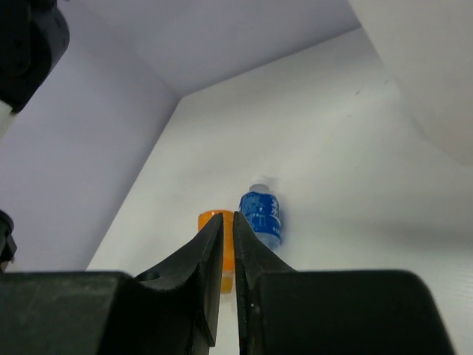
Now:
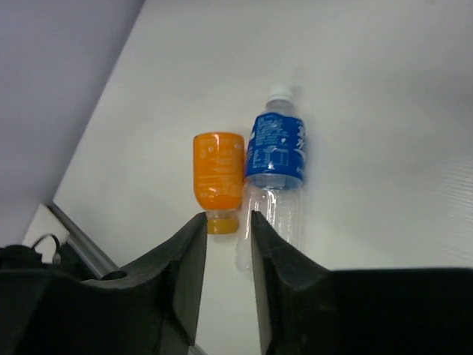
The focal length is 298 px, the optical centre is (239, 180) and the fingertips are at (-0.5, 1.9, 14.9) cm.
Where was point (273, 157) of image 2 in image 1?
[254, 220]
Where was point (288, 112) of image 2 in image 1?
[265, 192]
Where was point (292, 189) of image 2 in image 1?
[272, 245]
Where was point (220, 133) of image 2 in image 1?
[216, 209]
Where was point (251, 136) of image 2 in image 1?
[238, 210]
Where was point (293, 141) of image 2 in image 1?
[268, 209]
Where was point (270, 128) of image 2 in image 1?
[251, 202]
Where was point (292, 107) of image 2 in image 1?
[269, 190]
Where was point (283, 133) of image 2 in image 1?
[261, 204]
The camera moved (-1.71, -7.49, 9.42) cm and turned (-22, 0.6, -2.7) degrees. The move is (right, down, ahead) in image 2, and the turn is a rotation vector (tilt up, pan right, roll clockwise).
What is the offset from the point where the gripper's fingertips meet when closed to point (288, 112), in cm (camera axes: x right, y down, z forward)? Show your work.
Same point in image 1: (265, 192)
Lens distortion: small
With the camera's turn undone = (265, 192) rotated by (22, -0.6, 2.7) degrees = (266, 75)
Shift in y = 75 - 112 = -37 px
Pixels from centre = 75 - 180 = -105 px
Depth = (focal length × move down - pixels from centre × move ahead) / shift = (298 × (-7.49) - (-105) × 9.42) / (-37) = (-2232.02 - (-989.1)) / (-37) = -1242.92 / (-37) = 33.6 cm
Right of the camera = (x - centre x) × depth / focal length = (288 - 239) × 33.6 / 298 = 5.5 cm
Down from the camera = (y - centre y) × depth / focal length = (112 - 180) × 33.6 / 298 = -7.7 cm
Offset = (right, down, depth) - fingertips = (5.5, -7.7, 33.6) - (-0.5, 1.9, 14.9) = (6.0, -9.6, 18.7) cm
Between the fingers? no
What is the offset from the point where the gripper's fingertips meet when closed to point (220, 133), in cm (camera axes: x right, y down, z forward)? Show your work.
Same point in image 1: (216, 209)
Lens distortion: small
With the camera's turn undone = (216, 209) rotated by (22, -0.6, 2.7) degrees = (213, 91)
Shift in y = 91 - 133 = -42 px
Pixels from centre = 91 - 180 = -89 px
Depth = (focal length × move down - pixels from centre × move ahead) / shift = (298 × (-7.49) - (-89) × 9.42) / (-42) = (-2232.02 - (-838.38)) / (-42) = -1393.64 / (-42) = 33.2 cm
Right of the camera ≈ -2.0 cm
Down from the camera ≈ -5.1 cm
Offset = (right, down, depth) - fingertips = (-2.0, -5.1, 33.2) - (-0.5, 1.9, 14.9) = (-1.5, -7.0, 18.3) cm
Between the fingers? no
